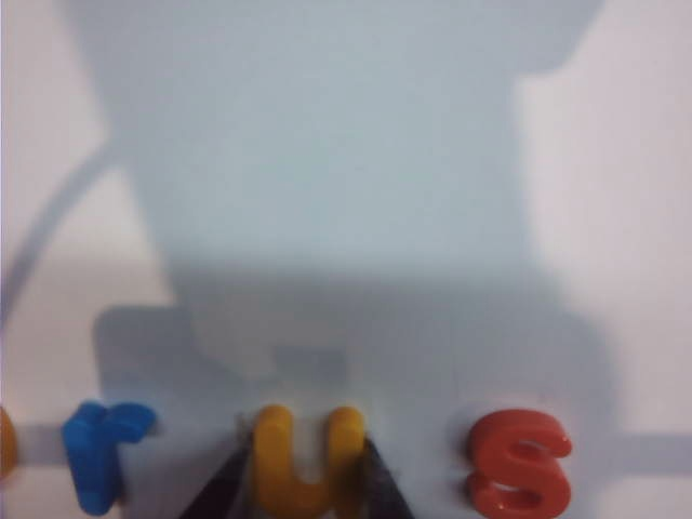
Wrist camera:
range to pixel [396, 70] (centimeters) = 7.9
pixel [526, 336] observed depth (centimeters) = 9.3
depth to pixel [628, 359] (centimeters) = 9.4
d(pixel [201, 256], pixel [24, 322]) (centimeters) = 3.7
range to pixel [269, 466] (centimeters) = 9.5
